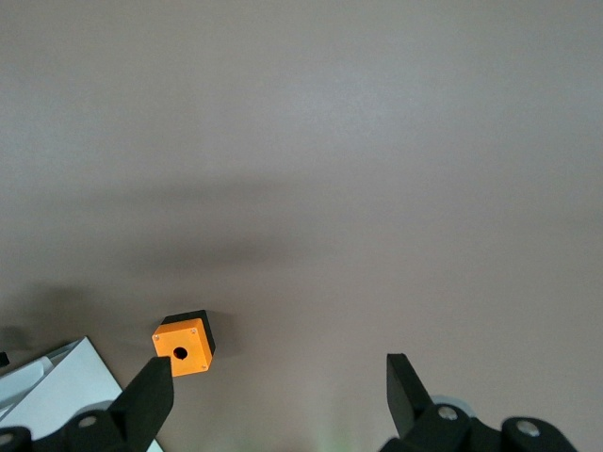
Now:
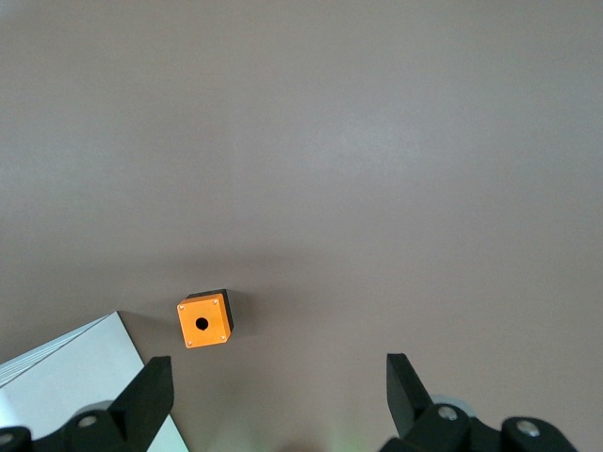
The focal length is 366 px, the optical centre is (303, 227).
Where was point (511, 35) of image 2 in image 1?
[521, 25]
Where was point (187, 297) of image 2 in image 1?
[162, 321]
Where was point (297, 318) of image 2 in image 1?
[282, 336]
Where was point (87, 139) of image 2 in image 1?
[31, 149]
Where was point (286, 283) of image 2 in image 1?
[270, 302]
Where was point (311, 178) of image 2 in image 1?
[294, 190]
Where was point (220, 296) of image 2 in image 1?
[198, 322]
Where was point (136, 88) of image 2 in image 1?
[84, 87]
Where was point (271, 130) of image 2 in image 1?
[248, 137]
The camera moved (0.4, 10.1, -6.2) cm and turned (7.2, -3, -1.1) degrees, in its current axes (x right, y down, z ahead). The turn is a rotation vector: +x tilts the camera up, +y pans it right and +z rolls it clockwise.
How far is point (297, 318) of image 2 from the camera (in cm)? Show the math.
In image 1: (282, 336)
Lens distortion: small
Without the rotation = (282, 336) rotated by (-7.2, 3, 1.1) degrees = (298, 388)
Parallax in y = 388 - 318 = 70 px
Pixels from centre = 388 - 227 = 161 px
Depth = (focal length · move down - pixels from centre · move ahead) / parallax = (366 · 10.1 - 161 · (-6.2)) / 70 = (3696.6 - (-998.2)) / 70 = 4694.8 / 70 = 67.1 cm
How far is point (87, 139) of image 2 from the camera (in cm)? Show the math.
In image 1: (31, 149)
Lens distortion: small
Without the rotation = (31, 149) rotated by (-7.2, 3, 1.1) degrees = (65, 193)
Parallax in y = 193 - 139 = 54 px
Pixels from centre = 193 - 227 = -34 px
Depth = (focal length · move down - pixels from centre · move ahead) / parallax = (366 · 10.1 - (-34) · (-6.2)) / 54 = (3696.6 - 210.8) / 54 = 3485.8 / 54 = 64.6 cm
